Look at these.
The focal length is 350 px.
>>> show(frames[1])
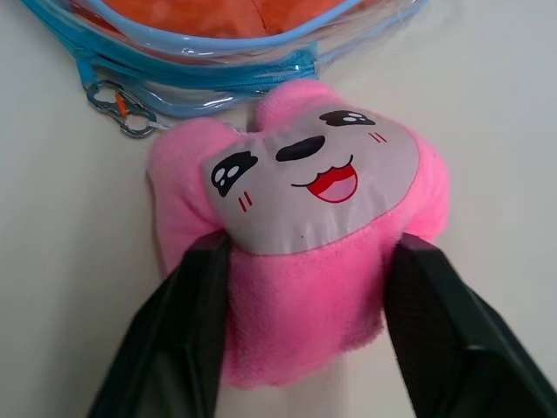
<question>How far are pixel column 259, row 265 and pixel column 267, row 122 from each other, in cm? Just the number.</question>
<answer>7.0</answer>
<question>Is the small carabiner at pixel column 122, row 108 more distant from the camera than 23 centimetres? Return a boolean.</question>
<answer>False</answer>
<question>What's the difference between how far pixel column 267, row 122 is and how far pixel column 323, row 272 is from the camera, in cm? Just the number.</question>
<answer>5.4</answer>
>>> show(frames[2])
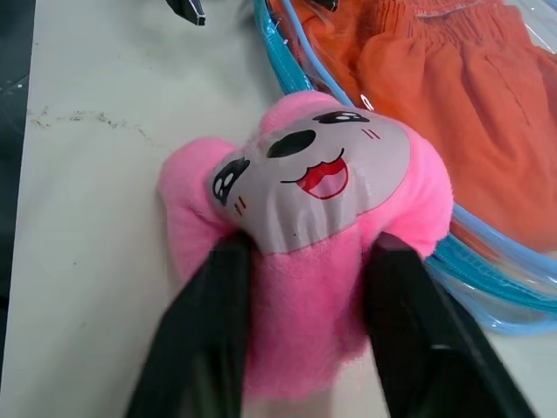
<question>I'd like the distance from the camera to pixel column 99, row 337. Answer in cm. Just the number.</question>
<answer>11.1</answer>
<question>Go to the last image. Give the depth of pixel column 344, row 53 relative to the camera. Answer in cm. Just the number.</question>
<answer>16.5</answer>
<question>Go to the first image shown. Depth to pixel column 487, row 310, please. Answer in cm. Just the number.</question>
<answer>6.5</answer>
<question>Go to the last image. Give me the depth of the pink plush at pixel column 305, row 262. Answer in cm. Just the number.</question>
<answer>7.4</answer>
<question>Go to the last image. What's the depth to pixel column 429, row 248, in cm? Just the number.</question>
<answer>9.3</answer>
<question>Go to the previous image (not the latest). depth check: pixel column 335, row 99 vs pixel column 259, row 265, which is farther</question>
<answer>pixel column 335, row 99</answer>
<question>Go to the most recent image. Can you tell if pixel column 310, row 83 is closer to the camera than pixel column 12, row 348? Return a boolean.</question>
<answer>False</answer>
